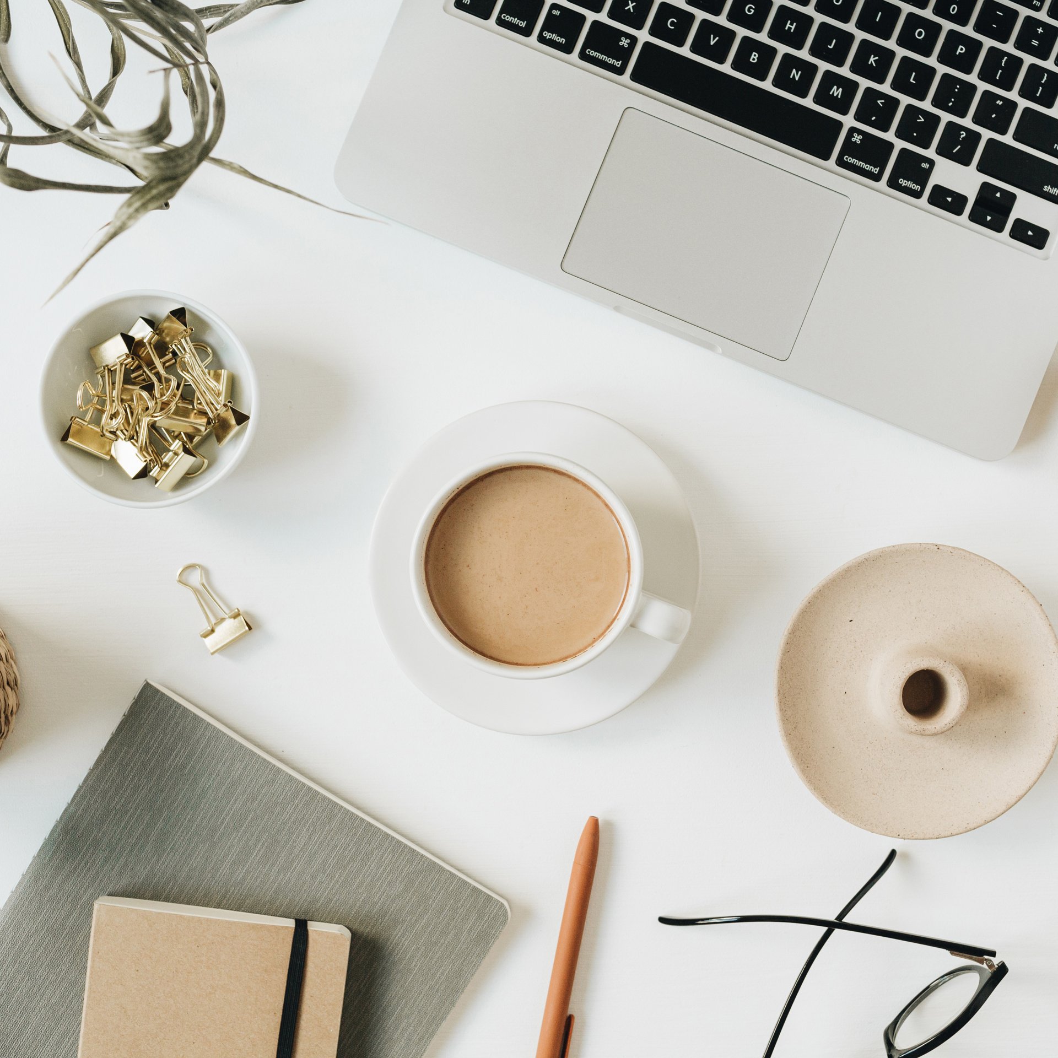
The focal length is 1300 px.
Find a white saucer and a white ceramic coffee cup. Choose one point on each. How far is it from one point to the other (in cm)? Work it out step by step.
White saucer: pixel (658, 579), depth ≈ 57.5 cm
White ceramic coffee cup: pixel (635, 594), depth ≈ 52.5 cm
Offset across the image ≈ 1.5 cm
Depth offset = 57.5 − 52.5 = 5.0 cm
Distance = √(offset across the image² + depth offset²) = √(1.5² + 5.0²) = 5.2 cm
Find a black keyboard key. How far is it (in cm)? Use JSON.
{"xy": [735, 100], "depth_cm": 55.0}
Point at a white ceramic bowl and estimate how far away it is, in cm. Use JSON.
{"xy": [82, 368], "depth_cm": 56.1}
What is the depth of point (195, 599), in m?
0.592
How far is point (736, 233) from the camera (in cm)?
56.0
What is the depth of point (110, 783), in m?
0.587
